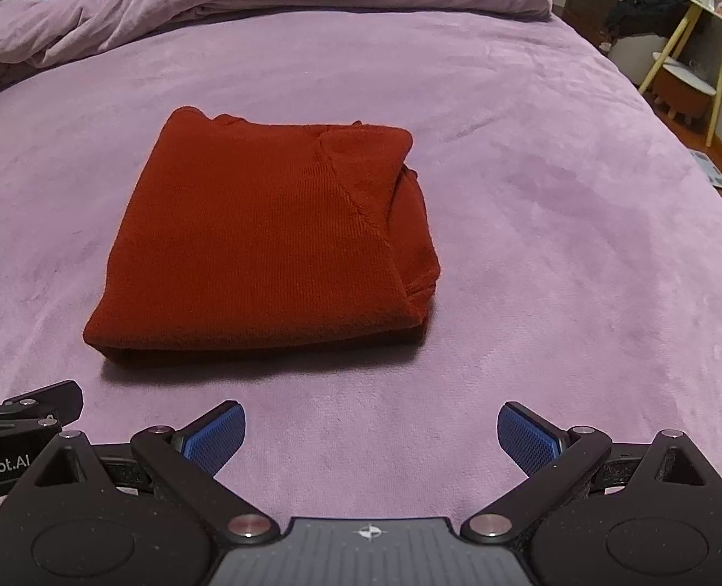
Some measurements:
| depth separation point (589, 51) to point (643, 41) | 0.866m |
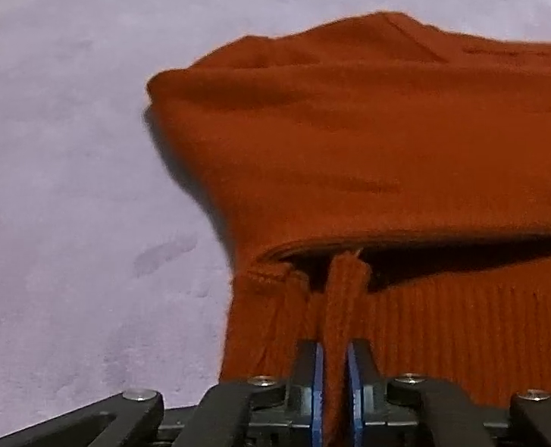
| depth separation the red knit sweater at (518, 140) to point (508, 26) | 0.144m |
